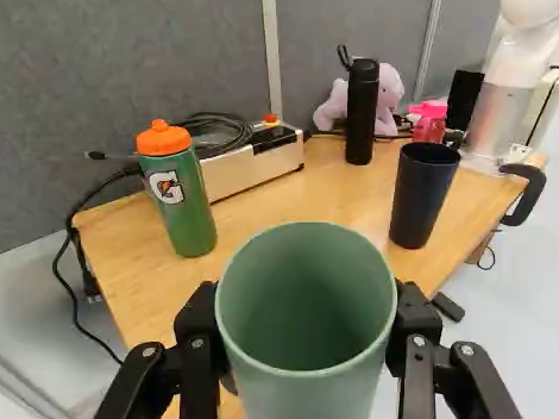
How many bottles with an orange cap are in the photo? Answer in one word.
One
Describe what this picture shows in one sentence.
A black gripper holds a green cup in front of a wooden table with bottles, a dark cup, a plush toy and a coiled cable, with gray panels behind.
How far is pixel (88,230) from me, looking through this camera? Reply in plain English.
From the lens, pixel (88,230) is about 576 millimetres away.
Quick sanity check: the partition at (99,52) more than 400 millimetres out from the camera? True or false?
true
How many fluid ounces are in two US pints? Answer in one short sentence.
Two US pints equal 32 US fluid ounces.
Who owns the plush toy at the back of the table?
The photo can't show who owns the plush toy.
